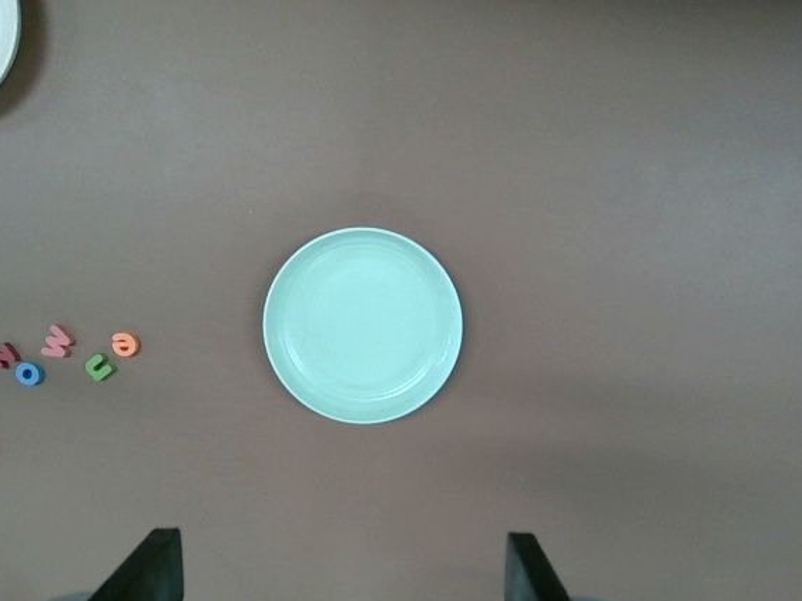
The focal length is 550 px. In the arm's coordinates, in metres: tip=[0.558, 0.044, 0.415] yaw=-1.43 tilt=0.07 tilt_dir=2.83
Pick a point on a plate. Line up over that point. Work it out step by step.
Plate: pixel (363, 326)
Spot straight below the gripper: (382, 331)
Offset right in the image ≈ -0.020 m
Offset up in the image ≈ 0.005 m
Image right, in the arm's axes = (cos(yaw), sin(yaw)) = (cos(-1.43), sin(-1.43)) = (0.140, -0.990)
Image up, in the arm's axes = (-sin(yaw), cos(yaw)) = (0.990, 0.140)
Move = offset right × image right + offset up × image up = -0.020 × (0.140, -0.990) + 0.005 × (0.990, 0.140) = (0.002, 0.021) m
New position = tip + move = (0.558, 0.044) + (0.002, 0.021) = (0.560, 0.065) m
Distance to move = √(0.002² + 0.021²) = 0.021 m
Lined up before moving (within 0.02 m)? 0.021 ≥ 0.02, so no
